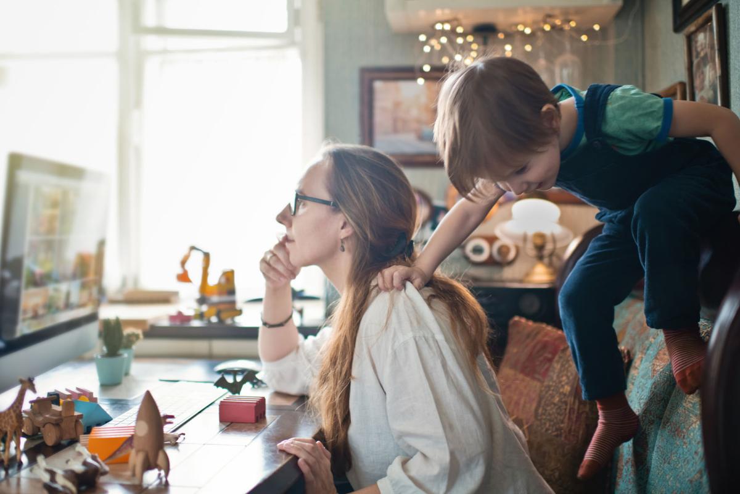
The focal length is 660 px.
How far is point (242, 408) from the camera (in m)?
1.299
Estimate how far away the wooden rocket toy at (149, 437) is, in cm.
94.0
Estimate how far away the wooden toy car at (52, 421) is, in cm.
114.9
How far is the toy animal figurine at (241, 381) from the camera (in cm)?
158.8
